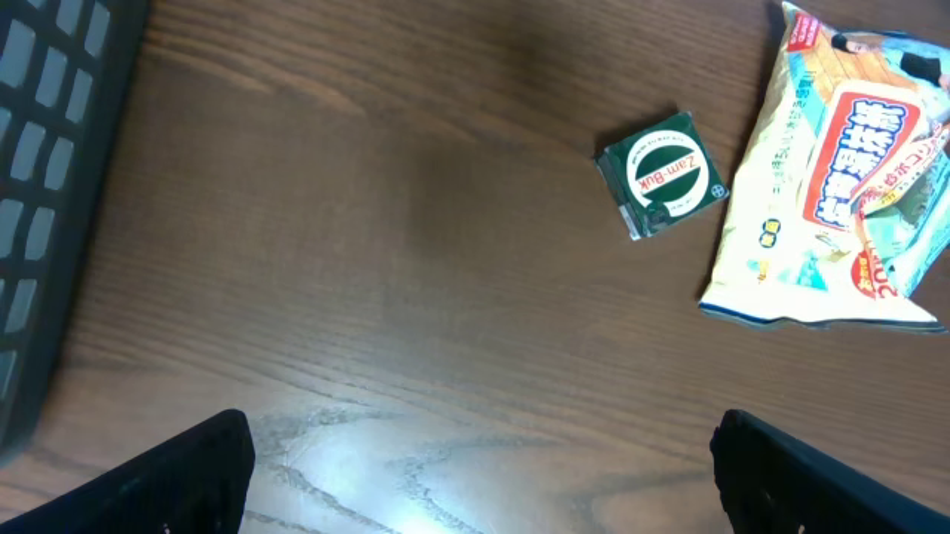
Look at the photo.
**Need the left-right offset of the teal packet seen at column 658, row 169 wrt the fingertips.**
right 4.5 inches

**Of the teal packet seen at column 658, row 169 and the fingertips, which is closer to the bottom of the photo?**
the fingertips

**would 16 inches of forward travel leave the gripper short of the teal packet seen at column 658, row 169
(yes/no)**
no

